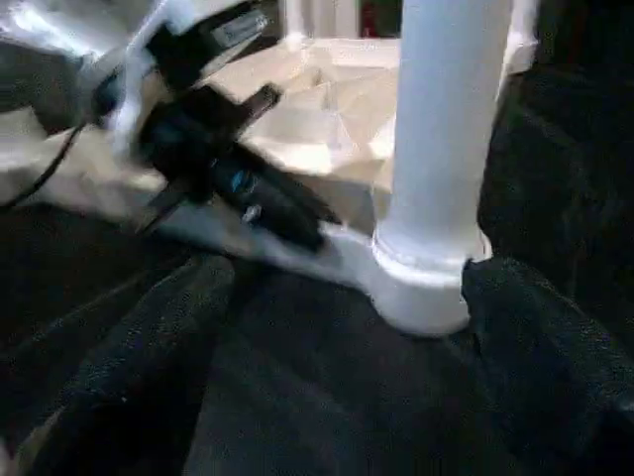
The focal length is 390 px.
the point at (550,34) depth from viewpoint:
0.628 m
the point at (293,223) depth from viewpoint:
0.230 m
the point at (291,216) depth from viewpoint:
0.230 m
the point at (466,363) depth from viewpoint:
0.194 m
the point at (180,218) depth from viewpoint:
0.300 m
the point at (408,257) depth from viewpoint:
0.201 m
